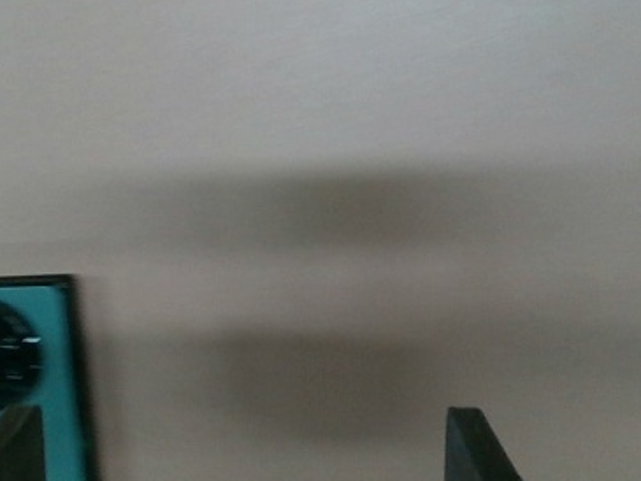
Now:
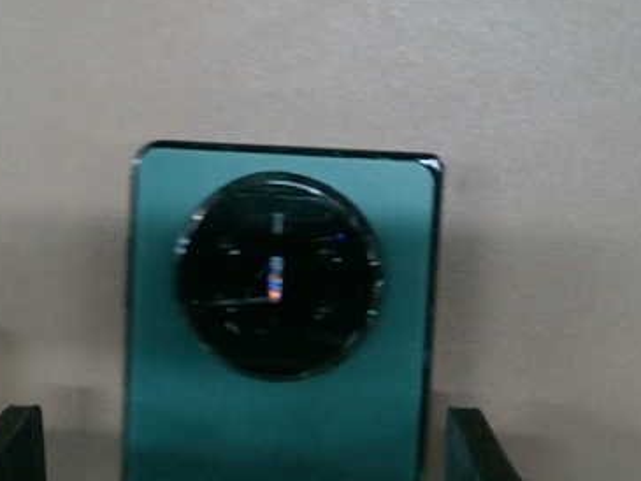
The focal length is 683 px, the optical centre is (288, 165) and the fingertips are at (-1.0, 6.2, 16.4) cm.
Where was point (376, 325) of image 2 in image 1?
[43, 376]
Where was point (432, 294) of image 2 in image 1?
[76, 357]
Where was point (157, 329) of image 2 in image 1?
out of view
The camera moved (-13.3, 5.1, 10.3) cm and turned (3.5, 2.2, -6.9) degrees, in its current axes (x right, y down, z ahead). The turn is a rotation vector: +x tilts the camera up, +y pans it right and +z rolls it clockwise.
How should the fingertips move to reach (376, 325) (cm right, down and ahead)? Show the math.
Match in image 1: (43, 376)
Lens distortion: small
Corrected for the turn = (43, 376) rotated by (-3.5, -2.2, 6.9) degrees = (-19, 392)
Parallax in x = -19 − 376 = -395 px
Pixels from centre = -19 − 288 = -307 px
Depth = (focal length × move right − pixels from centre × move ahead) / parallax = (683 × (-13.3) − (-307) × 10.3) / (-395) = (-9083.9 − (-3162.1)) / (-395) = -5921.8 / (-395) = 15.0 cm
Right of the camera = (x − centre x) × depth / focal length = (376 − 288) × 15.0 / 683 = 1.9 cm
Down from the camera = (y − centre y) × depth / focal length = (325 − 165) × 15.0 / 683 = 3.5 cm
From the fingertips = (right, down, depth) − fingertips = (1.9, 3.5, 15.0) − (-1.0, 6.2, 16.4) = (2.9, -2.7, -1.4) cm
Between the fingers? no
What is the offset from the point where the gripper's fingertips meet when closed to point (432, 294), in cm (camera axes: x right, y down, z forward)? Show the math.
Match in image 1: (76, 357)
Lens distortion: small
Corrected for the turn = (76, 357) rotated by (-3.5, -2.2, 6.9) degrees = (18, 376)
Parallax in x = 18 − 432 = -414 px
Pixels from centre = 18 − 288 = -270 px
Depth = (focal length × move right − pixels from centre × move ahead) / parallax = (683 × (-13.3) − (-270) × 10.3) / (-414) = (-9083.9 − (-2781)) / (-414) = -6302.9 / (-414) = 15.2 cm
Right of the camera = (x − centre x) × depth / focal length = (432 − 288) × 15.2 / 683 = 3.2 cm
Down from the camera = (y − centre y) × depth / focal length = (294 − 165) × 15.2 / 683 = 2.9 cm
From the fingertips = (right, down, depth) − fingertips = (3.2, 2.9, 15.2) − (-1.0, 6.2, 16.4) = (4.2, -3.3, -1.2) cm
Between the fingers? no
